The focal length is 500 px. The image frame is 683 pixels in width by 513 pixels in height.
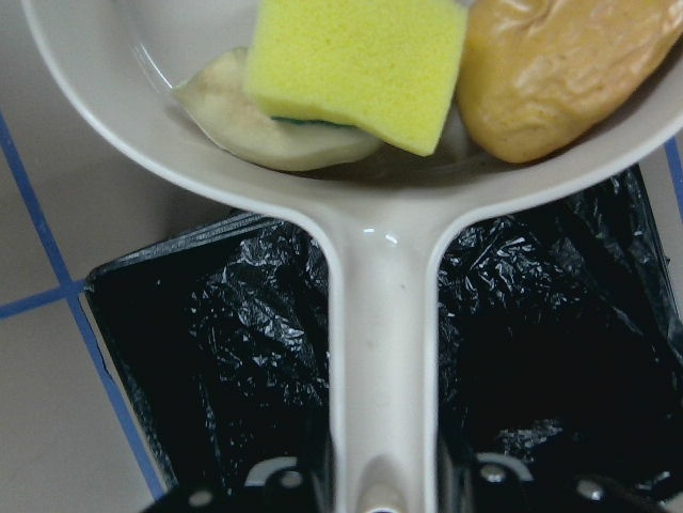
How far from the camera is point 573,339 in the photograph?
31.4cm

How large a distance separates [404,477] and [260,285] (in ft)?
0.78

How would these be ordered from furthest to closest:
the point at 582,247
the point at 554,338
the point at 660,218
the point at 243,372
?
the point at 660,218, the point at 243,372, the point at 554,338, the point at 582,247

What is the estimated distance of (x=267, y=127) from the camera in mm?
181

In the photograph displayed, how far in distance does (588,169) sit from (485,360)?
22.7 centimetres

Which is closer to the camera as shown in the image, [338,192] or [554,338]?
[338,192]

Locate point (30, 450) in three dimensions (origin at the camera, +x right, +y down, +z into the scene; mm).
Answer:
(-248, 152, 391)

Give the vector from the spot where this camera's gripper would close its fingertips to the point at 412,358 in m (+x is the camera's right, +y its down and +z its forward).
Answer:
(0.007, -0.030, -0.021)

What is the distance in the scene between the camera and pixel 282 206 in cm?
15.0

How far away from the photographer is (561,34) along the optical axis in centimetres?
15.8

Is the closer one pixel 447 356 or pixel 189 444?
pixel 189 444

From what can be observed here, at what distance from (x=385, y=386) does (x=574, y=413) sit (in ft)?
0.74

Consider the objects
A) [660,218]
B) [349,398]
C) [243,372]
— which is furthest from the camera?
[660,218]

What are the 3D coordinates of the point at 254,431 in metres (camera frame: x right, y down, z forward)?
(-0.063, 0.123, 0.354)

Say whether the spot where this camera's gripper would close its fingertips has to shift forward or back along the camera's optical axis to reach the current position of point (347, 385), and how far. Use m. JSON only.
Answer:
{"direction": "back", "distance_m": 0.023}

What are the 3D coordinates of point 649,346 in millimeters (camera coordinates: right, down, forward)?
(173, 50, 278)

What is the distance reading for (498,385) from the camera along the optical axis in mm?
345

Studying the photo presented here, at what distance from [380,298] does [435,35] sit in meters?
0.08

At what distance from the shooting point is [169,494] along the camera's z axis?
10.8 centimetres

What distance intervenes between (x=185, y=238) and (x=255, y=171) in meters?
0.11

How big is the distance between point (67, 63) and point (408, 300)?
128 millimetres

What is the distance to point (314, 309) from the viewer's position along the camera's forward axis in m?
0.37

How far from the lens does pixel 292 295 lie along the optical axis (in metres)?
0.36

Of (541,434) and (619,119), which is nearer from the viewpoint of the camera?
(619,119)

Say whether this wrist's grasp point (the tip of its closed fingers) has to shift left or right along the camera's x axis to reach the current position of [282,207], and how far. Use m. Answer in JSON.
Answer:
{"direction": "left", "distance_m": 0.030}

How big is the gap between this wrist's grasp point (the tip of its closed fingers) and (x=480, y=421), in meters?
0.22

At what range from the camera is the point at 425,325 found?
0.459 feet
